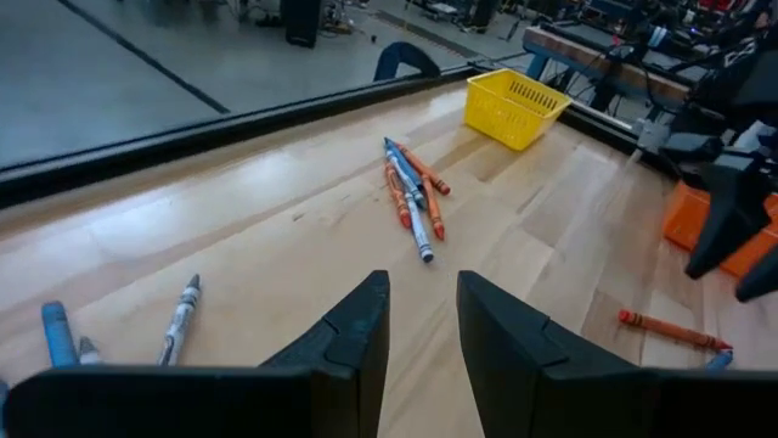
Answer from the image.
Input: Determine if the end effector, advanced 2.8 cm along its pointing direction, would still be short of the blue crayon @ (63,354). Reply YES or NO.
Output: YES
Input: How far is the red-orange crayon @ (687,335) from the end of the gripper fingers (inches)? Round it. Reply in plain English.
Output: Straight-line range from the fingertips to the red-orange crayon @ (687,335): 12 in.
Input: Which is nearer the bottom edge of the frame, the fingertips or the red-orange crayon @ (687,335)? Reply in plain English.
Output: The red-orange crayon @ (687,335) is closer to the bottom edge than the fingertips.
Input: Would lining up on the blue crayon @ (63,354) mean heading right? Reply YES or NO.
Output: NO
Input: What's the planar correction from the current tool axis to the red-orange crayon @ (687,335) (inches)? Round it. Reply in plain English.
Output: In the gripper's own frame, pointing the fingers straight at the red-orange crayon @ (687,335) calls for a shift of 9 in right and 5 in down.
